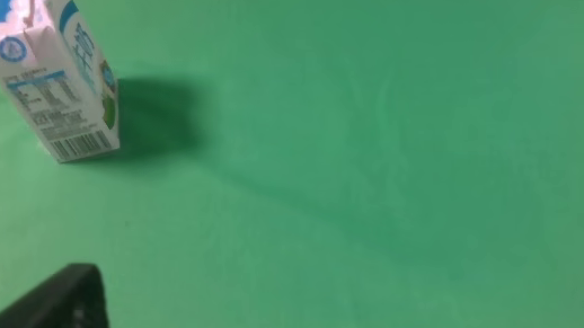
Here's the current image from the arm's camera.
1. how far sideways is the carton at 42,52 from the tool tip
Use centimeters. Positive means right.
-16.6
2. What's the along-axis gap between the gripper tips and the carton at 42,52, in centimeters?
26.1
